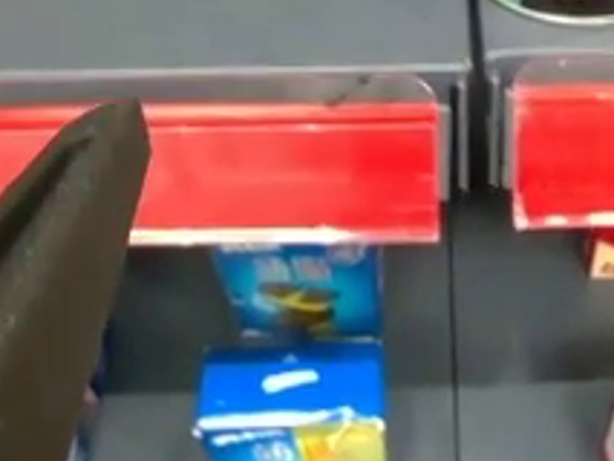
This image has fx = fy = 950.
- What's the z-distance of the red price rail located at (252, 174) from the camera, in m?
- ~0.257 m
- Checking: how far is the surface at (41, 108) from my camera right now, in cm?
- ~26.0 cm
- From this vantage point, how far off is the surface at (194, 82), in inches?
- ~10.0 in
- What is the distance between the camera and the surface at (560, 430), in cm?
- ~59.7 cm
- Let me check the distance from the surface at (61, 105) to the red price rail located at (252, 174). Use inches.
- ~2.1 in
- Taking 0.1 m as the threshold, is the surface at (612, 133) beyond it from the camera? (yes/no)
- yes
